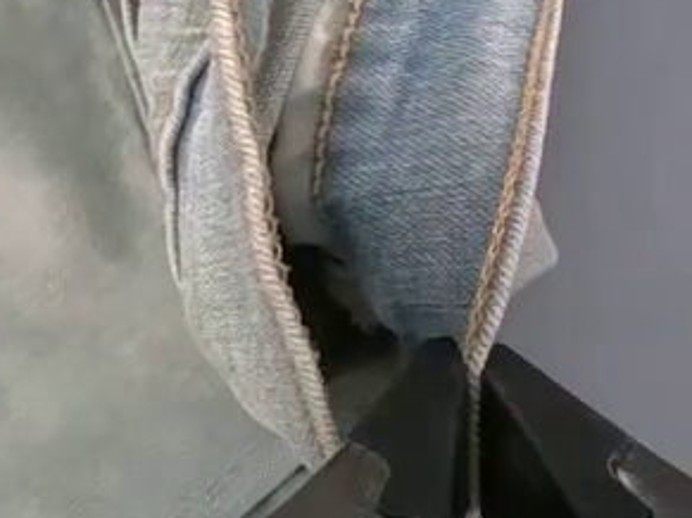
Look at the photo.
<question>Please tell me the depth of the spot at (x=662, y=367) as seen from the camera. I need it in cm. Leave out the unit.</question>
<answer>25.3</answer>
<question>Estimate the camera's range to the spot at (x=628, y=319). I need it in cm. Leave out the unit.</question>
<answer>25.3</answer>
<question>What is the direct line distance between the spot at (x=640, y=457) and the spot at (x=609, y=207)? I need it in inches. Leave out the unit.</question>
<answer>7.9</answer>
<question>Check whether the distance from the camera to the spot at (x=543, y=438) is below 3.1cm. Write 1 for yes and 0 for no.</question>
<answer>0</answer>
